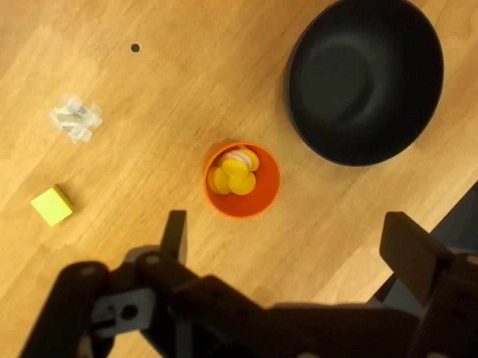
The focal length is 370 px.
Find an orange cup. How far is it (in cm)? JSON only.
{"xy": [240, 207], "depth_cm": 37.8}
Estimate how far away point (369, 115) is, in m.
0.434
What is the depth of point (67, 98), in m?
0.390
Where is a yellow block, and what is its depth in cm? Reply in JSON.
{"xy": [52, 205], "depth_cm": 38.9}
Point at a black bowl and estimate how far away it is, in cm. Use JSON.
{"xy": [364, 83], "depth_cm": 43.1}
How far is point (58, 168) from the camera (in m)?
0.406
